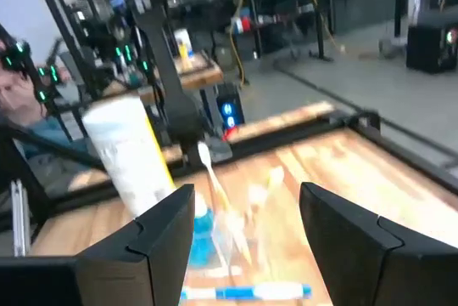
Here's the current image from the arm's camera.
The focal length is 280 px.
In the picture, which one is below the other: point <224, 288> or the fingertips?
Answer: Point <224, 288>
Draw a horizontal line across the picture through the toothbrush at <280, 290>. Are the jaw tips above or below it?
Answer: Above
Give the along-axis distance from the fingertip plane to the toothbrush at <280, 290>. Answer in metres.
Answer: 0.158 meters
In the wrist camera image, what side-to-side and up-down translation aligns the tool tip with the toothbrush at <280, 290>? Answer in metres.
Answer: Right by 0.055 meters, down by 0.222 meters
